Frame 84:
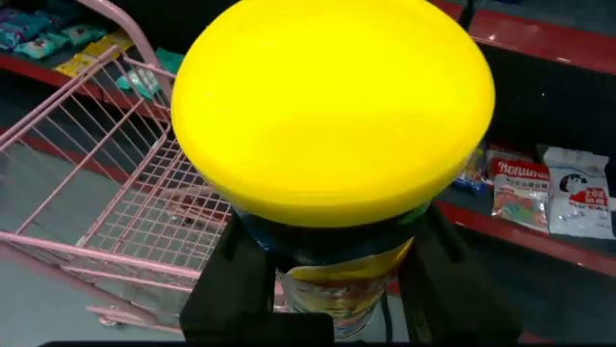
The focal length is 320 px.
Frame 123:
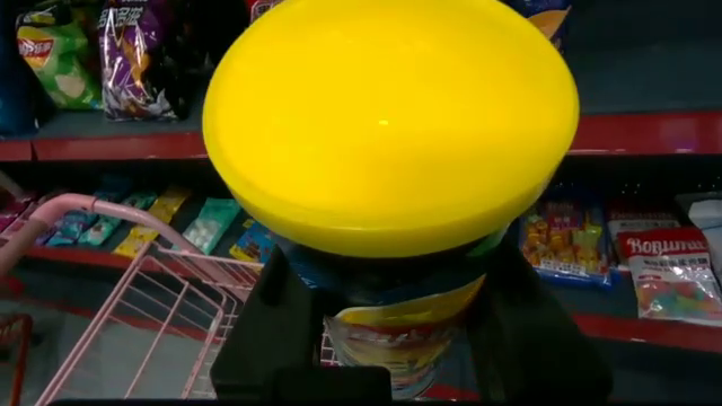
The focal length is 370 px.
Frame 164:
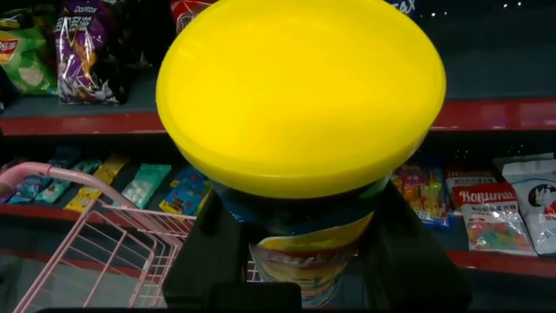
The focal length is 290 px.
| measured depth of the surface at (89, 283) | 131.2 cm |
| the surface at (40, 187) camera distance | 106.1 cm |
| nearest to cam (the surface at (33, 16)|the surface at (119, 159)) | The surface at (33, 16) |
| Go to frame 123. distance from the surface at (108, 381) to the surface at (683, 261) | 169.0 cm |
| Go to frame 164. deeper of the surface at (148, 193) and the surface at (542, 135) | The surface at (148, 193) |
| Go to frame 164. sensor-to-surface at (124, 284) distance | 123.3 cm |
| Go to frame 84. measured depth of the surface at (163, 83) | 60.1 cm |
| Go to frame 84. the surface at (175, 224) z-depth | 107.0 cm |
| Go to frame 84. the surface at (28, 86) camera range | 129.2 cm |
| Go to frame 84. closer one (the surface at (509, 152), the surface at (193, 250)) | The surface at (509, 152) |
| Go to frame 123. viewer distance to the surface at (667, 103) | 35.7 cm |
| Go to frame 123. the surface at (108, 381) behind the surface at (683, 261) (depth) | 68.3 cm |
